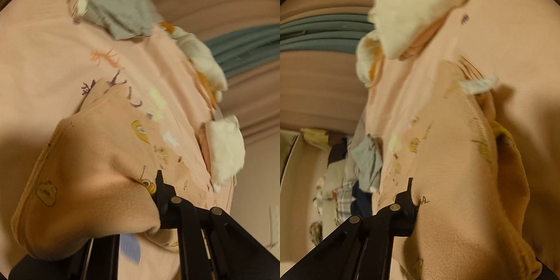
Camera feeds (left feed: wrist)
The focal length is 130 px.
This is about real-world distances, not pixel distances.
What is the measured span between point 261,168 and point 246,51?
114.7 centimetres

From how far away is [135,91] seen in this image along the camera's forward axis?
240 millimetres

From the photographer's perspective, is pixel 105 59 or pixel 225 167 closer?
pixel 105 59

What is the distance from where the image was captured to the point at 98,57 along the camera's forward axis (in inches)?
7.48

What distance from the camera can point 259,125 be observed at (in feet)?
3.342

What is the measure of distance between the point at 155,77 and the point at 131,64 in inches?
4.14

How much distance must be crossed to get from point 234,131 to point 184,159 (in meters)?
0.306

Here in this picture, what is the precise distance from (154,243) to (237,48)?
1.293 metres

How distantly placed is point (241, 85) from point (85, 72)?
126.2 cm

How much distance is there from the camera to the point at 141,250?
12.8cm

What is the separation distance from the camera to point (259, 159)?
100.3 cm

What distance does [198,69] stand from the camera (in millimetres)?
478

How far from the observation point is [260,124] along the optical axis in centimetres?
100.5

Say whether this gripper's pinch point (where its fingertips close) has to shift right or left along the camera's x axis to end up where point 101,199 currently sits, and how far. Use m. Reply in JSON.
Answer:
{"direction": "left", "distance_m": 0.029}

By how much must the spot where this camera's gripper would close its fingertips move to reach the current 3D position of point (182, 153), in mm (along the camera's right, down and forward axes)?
(95, -4, 186)

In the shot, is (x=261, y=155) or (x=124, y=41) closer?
(x=124, y=41)

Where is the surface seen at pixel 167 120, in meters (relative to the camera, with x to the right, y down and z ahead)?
(0.063, -0.045, 0.300)

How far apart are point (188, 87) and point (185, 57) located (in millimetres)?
111

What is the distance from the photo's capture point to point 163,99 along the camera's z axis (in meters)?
0.318

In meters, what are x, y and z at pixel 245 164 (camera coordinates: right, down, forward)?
(1.155, 0.268, 1.115)

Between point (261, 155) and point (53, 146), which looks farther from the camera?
point (261, 155)

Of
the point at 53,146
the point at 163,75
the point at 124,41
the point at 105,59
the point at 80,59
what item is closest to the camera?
the point at 53,146

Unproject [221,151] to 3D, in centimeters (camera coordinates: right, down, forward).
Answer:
(29.0, 4.1, 40.9)

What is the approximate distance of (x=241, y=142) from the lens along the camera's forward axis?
447 millimetres

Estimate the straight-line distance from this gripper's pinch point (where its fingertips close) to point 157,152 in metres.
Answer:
0.057

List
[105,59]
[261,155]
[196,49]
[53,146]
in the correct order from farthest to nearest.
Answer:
[261,155], [196,49], [105,59], [53,146]

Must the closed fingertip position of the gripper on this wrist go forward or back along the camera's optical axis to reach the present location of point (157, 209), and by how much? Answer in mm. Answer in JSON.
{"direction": "back", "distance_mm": 61}
